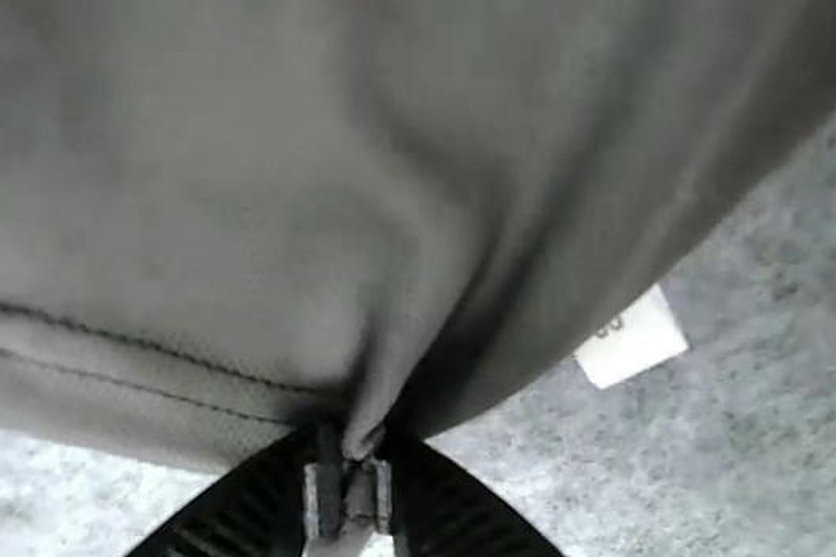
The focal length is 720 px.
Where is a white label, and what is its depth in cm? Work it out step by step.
Pixel: (634, 337)
Edges: (579, 363), (673, 316)
Size in pixels = √((673 - 579)² + (363 - 316)²) = 105 px
Physical size ≈ 1.6 cm
Depth = focal length · physical size / size in pixels = 720 · 1.6 / 105 = 11.0 cm
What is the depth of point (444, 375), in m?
0.118
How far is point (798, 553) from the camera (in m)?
0.158
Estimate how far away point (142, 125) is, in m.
0.095
